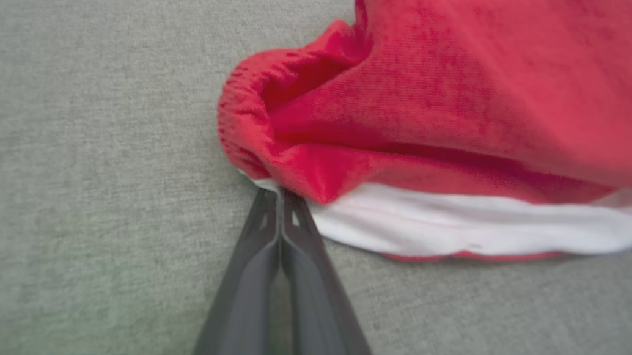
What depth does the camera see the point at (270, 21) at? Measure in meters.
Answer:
~0.155 meters
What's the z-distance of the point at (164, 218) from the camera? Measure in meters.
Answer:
~0.090 meters
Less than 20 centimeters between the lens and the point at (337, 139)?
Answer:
yes
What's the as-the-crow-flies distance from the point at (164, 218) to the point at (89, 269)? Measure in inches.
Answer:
~0.9 inches
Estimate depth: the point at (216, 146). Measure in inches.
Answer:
~4.2 inches
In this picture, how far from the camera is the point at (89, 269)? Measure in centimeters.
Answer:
~7.8 centimeters
